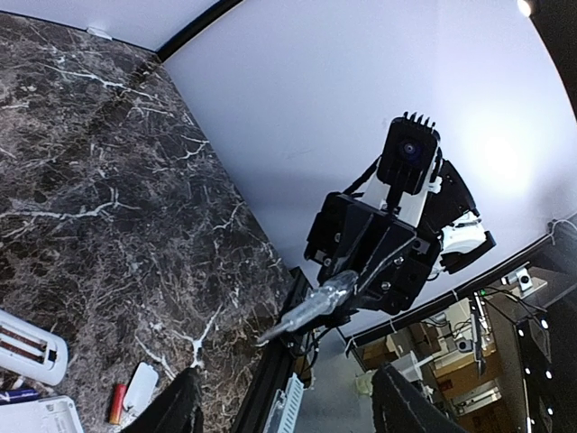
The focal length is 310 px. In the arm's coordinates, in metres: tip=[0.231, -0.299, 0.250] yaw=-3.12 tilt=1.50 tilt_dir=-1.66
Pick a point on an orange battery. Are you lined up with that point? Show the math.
Orange battery: at (121, 388)
Where the gripper would land, going straight down: (52, 423)
Gap right in the image ≈ 0.052 m
Gap up in the image ≈ 0.069 m
Image right, in the arm's axes = (cos(yaw), sin(yaw)) = (cos(-3.12), sin(-3.12)) = (-1.000, -0.022)
Image up, in the arm's axes = (-sin(yaw), cos(yaw)) = (0.022, -1.000)
Move = gap right · image right + gap up · image up = 0.052 · (-1.000, -0.022) + 0.069 · (0.022, -1.000) = (-0.050, -0.070) m
New position = tip + move = (0.231, -0.299) + (-0.050, -0.070) = (0.181, -0.369) m
Distance to move = √((-0.050)² + (-0.070)²) = 0.086 m
Lined up (within 0.02 m)? 0.086 ≥ 0.02, so no
